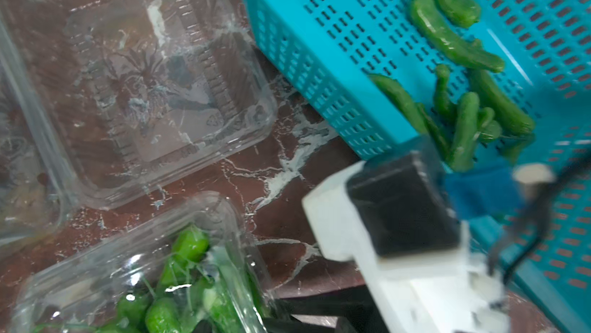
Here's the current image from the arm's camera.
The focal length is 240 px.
**Question:** The container located at (133, 66) is the destination. Which way should the small green pepper located at (457, 50) be pushed: left or right?
**Answer:** left

**Question:** Left or right: which way does the container located at (133, 66) travel to reach the teal basket located at (352, 7) in this shot?
**Answer:** right

**Question:** which way vertically in the image should the gripper go to move toward the container located at (133, 66), down or up?
**Answer:** up

**Question:** To place the teal basket located at (352, 7) at the container located at (133, 66), would a person move it down or up in the picture?
**Answer:** down

**Question:** If the gripper has to avoid the small green pepper located at (457, 50), which way should it move vertically in the image, up or down?
**Answer:** down

